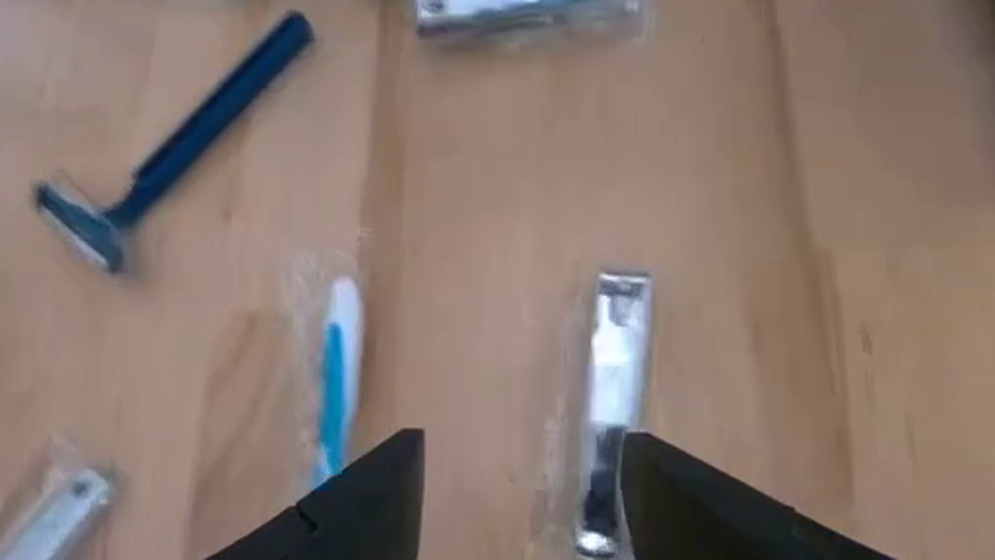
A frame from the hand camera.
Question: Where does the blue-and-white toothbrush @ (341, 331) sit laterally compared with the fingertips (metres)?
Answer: left by 0.051 m

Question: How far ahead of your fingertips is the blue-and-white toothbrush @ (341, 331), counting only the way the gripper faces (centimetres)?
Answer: roughly 8.3 cm

